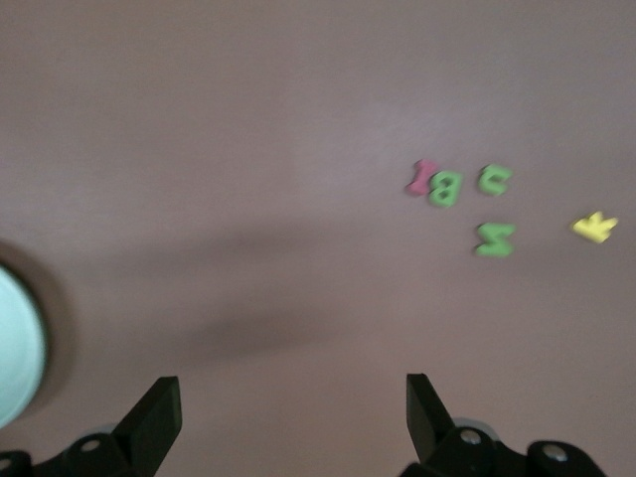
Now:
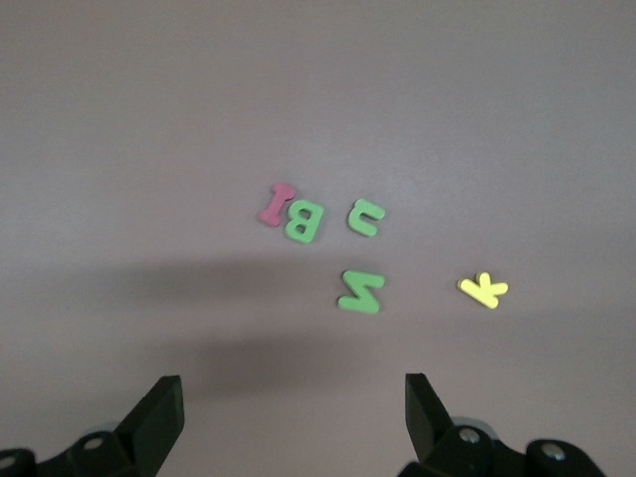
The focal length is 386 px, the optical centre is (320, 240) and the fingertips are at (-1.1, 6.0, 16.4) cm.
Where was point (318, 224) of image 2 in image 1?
[457, 189]
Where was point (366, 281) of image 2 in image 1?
[499, 230]
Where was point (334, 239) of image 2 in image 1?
[471, 200]
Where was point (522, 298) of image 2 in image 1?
[631, 228]
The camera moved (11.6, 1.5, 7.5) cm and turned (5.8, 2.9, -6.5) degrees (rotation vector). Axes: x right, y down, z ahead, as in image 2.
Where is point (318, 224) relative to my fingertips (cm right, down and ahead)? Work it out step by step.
In image 1: (457, 189)
Lens distortion: small
Without the rotation = (457, 189) rotated by (-5.8, -2.9, 6.5) degrees = (437, 243)
Parallax in x = 437 − 318 = 119 px
Pixels from centre = 437 − 320 = 117 px
Depth = (focal length × move right − pixels from centre × move ahead) ÷ parallax = (386 × 11.6 − 117 × 7.5) ÷ 119 = (4477.6 − 877.5) ÷ 119 = 3600.1 ÷ 119 = 30.3 cm
Right of the camera = (x − centre x) × depth ÷ focal length = (318 − 320) × 30.3 ÷ 386 = -0.2 cm
Down from the camera = (y − centre y) × depth ÷ focal length = (224 − 240) × 30.3 ÷ 386 = -1.3 cm
From the fingertips = (right, down, depth) − fingertips = (-0.2, -1.3, 30.3) − (-1.1, 6.0, 16.4) = (0.9, -7.3, 13.9) cm
Would closing now pinch that exact spot? no
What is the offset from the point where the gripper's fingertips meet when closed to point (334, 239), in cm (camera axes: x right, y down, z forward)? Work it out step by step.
In image 1: (471, 200)
Lens distortion: small
Without the rotation = (471, 200) rotated by (-5.8, -2.9, 6.5) degrees = (450, 255)
Parallax in x = 450 − 334 = 116 px
Pixels from centre = 450 − 320 = 130 px
Depth = (focal length × move right − pixels from centre × move ahead) ÷ parallax = (386 × 11.6 − 130 × 7.5) ÷ 116 = (4477.6 − 975) ÷ 116 = 3502.6 ÷ 116 = 30.2 cm
Right of the camera = (x − centre x) × depth ÷ focal length = (334 − 320) × 30.2 ÷ 386 = 1.1 cm
Down from the camera = (y − centre y) × depth ÷ focal length = (239 − 240) × 30.2 ÷ 386 = -0.1 cm
From the fingertips = (right, down, depth) − fingertips = (1.1, -0.1, 30.2) − (-1.1, 6.0, 16.4) = (2.2, -6.1, 13.8) cm
Would closing now pinch that exact spot? no
